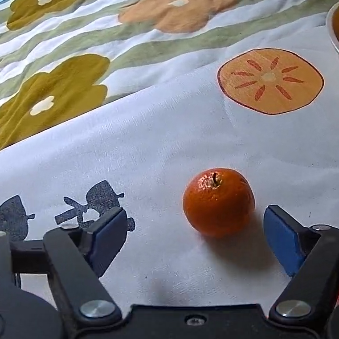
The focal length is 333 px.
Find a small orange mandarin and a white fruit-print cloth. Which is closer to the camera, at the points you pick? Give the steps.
Small orange mandarin: pixel (217, 202), depth ≈ 16.0 cm
White fruit-print cloth: pixel (290, 150), depth ≈ 20.9 cm
Comparison: 16.0 < 20.9
Closer to the camera: small orange mandarin
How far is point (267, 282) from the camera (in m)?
0.154
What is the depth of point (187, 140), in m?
0.225
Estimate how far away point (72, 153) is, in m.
0.228
